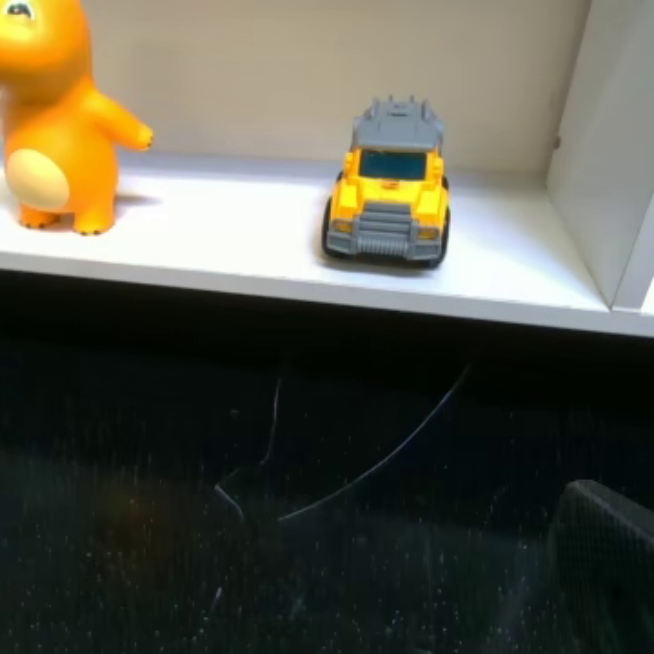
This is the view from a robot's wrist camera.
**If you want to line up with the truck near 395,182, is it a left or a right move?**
right

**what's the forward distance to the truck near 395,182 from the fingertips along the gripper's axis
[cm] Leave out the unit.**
22.1

